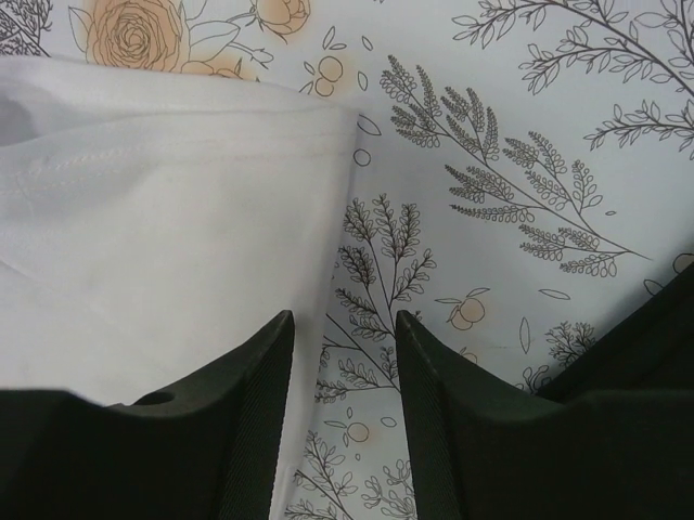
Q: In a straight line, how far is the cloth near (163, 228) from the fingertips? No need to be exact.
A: Close to 0.08 metres.
